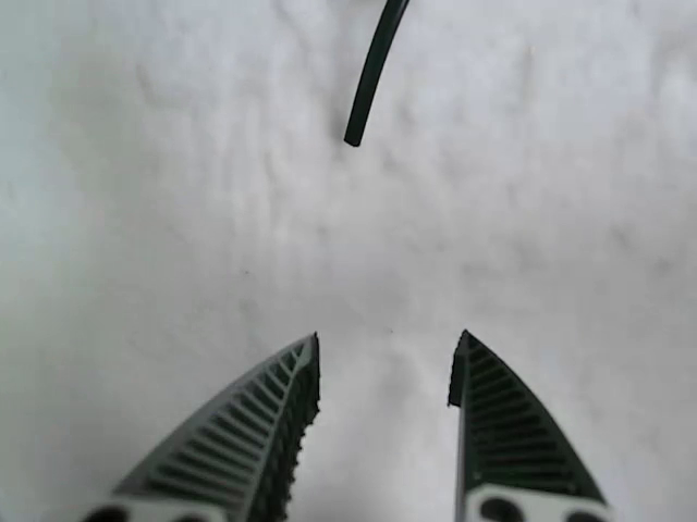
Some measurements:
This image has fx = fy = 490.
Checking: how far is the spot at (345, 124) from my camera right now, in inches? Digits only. 5.2
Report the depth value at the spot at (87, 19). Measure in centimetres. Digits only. 13.9
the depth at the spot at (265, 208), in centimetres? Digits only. 13.9
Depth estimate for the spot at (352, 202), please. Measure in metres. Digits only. 0.135
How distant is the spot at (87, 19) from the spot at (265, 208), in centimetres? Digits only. 7.2
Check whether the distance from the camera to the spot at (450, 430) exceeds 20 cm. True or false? false
